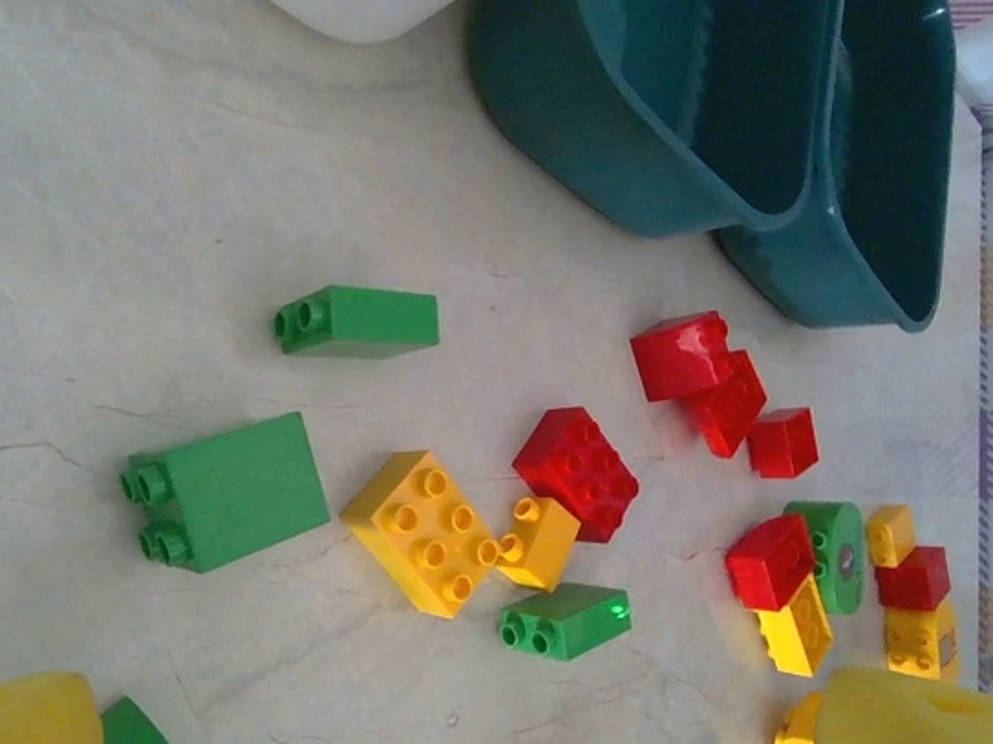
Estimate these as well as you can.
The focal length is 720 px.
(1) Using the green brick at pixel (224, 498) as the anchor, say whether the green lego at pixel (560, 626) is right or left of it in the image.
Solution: Right
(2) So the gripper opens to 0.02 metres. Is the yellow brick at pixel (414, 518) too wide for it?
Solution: Yes
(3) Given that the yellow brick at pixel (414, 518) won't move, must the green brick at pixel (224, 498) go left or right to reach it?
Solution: Right
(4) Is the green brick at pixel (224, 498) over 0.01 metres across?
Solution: Yes
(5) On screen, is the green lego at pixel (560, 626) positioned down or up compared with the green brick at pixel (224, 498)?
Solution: Down
